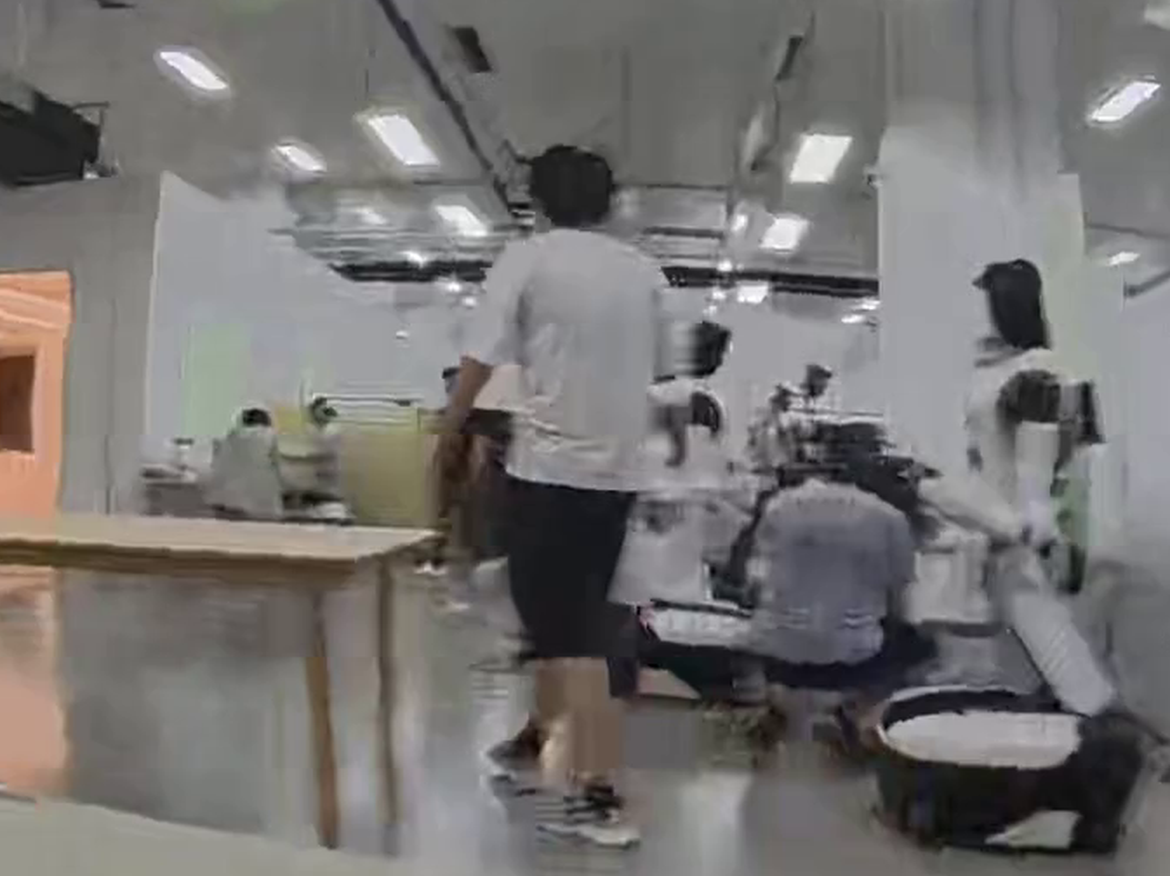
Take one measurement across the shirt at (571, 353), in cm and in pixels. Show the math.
Real size ~ 64.5 cm
Opposite edges: (540, 484), (600, 234)
Size in the image = sqrt((600 - 540)**2 + (484 - 234)**2) = 257 px
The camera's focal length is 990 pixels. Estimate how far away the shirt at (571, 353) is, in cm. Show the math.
Distance from the camera = focal length * real size / size in the image = 990 * 64.5 / 257 = 248.5 cm
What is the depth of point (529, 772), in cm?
280.8
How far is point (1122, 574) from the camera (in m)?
3.488
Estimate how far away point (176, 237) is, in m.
6.900
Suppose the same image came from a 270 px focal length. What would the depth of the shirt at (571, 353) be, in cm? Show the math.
Distance from the camera = focal length * real size / size in the image = 270 * 64.5 / 257 = 67.8 cm
